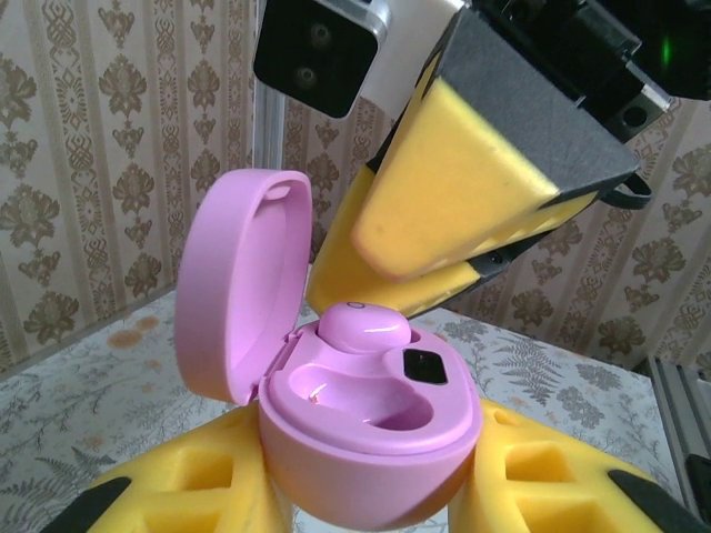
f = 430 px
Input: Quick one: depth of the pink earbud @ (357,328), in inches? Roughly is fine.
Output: 4 inches
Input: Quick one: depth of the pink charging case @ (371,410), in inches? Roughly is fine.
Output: 3 inches
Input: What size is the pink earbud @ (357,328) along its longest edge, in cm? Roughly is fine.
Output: 2 centimetres
